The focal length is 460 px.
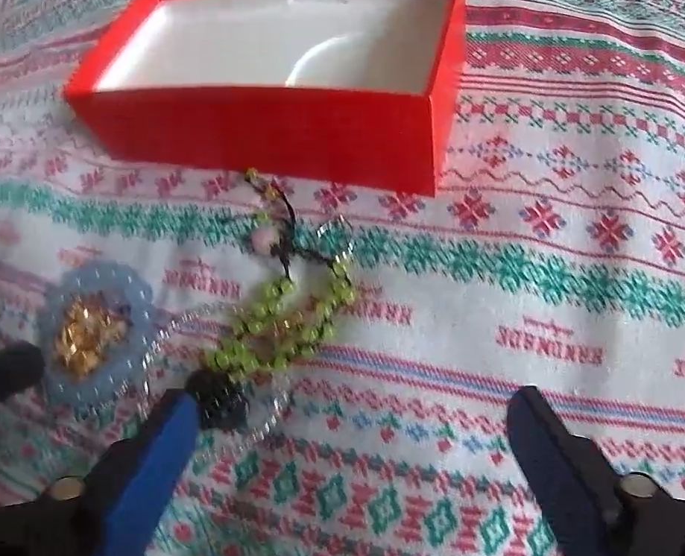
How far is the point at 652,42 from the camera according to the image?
182 millimetres

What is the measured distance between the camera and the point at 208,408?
0.15 meters

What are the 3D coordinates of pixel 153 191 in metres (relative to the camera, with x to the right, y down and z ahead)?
(-0.093, -0.042, 0.209)

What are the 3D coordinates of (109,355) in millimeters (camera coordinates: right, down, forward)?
(-100, 33, 178)

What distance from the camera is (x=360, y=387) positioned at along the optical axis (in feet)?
0.50

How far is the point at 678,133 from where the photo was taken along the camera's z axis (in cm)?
16.1

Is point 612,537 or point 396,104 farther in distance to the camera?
point 396,104

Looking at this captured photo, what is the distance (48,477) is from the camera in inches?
6.07

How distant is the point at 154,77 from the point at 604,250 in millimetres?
213

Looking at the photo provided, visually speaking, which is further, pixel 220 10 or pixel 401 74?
pixel 220 10

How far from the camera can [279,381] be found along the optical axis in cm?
16.2

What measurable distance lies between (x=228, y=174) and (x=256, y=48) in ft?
0.20

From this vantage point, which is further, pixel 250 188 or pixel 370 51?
pixel 250 188

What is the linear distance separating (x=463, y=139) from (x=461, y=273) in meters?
0.07

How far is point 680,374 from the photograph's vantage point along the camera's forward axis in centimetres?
13.0

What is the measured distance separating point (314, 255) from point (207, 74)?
3.83 inches

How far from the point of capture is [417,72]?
160 mm

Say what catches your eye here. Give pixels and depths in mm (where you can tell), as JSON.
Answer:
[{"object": "black bead ornament", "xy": [221, 399], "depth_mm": 152}, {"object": "open red box", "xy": [276, 127], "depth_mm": 165}, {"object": "thin silver chain", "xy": [171, 328]}, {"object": "green beaded strand", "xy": [292, 320]}]
